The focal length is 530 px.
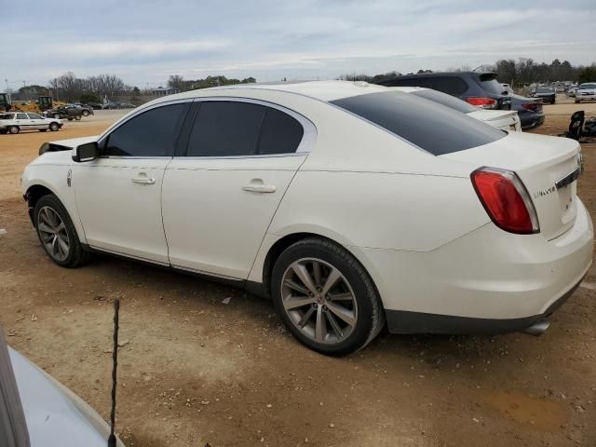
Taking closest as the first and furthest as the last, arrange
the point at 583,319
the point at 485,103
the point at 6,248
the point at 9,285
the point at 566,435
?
the point at 566,435 < the point at 583,319 < the point at 9,285 < the point at 6,248 < the point at 485,103

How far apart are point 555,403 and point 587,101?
40742 millimetres

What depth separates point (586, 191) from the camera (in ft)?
23.1

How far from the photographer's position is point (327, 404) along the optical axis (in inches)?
110

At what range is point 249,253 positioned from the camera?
11.2 ft

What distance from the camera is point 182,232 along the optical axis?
374 centimetres

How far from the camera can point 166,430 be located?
8.72 ft

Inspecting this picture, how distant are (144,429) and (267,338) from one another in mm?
1065

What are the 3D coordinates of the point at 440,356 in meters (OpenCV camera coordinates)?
(0.88, 0.82, 3.26)

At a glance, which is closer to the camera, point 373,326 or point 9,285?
point 373,326

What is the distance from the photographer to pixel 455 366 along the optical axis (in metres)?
3.14

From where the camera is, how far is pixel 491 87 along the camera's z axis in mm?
10641

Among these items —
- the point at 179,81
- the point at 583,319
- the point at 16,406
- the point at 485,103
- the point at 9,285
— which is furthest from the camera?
the point at 179,81

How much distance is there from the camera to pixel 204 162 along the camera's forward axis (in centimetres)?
363

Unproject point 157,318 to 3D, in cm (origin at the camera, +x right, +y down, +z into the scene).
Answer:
(-103, 70, 389)

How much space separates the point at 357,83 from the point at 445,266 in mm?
1844

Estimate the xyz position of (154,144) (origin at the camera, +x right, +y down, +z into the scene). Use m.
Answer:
(-1.10, -0.60, 4.03)

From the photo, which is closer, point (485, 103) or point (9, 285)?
point (9, 285)

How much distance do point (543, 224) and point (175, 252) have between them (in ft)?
8.05

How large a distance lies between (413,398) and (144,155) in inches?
103

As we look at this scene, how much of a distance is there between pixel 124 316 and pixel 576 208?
10.4ft

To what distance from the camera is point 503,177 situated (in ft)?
8.42

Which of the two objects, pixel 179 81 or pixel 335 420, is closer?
pixel 335 420
